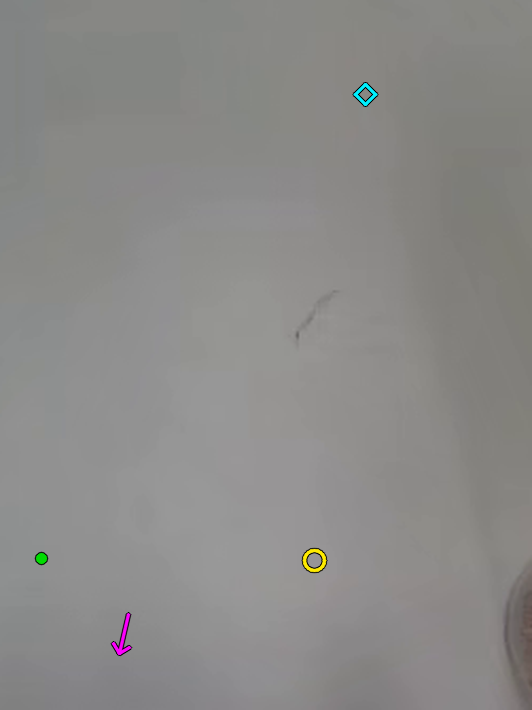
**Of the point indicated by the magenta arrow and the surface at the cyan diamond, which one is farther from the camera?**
The more distant is the surface at the cyan diamond.

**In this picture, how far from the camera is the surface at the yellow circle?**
About 314 mm from the camera.

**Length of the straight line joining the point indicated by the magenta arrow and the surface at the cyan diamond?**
Somewhere around 261 mm.

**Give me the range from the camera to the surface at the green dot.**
It's about 296 mm away.

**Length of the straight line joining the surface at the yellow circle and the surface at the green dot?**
Estimated: 99 mm.

